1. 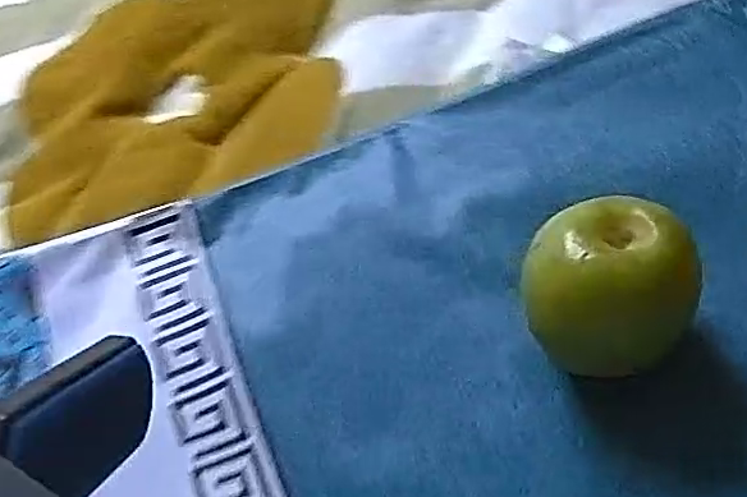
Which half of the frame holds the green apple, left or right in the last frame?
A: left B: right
B

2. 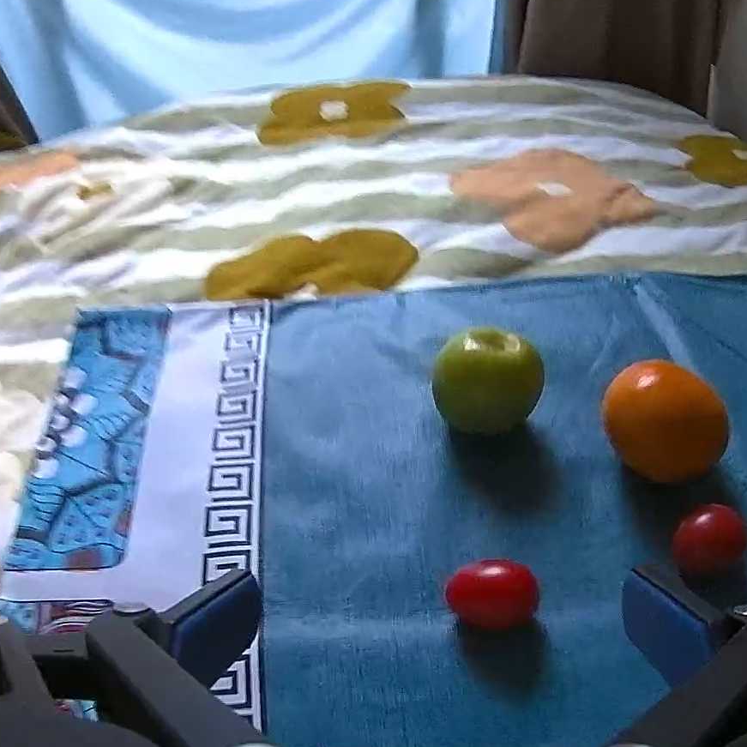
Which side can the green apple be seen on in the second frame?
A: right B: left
A

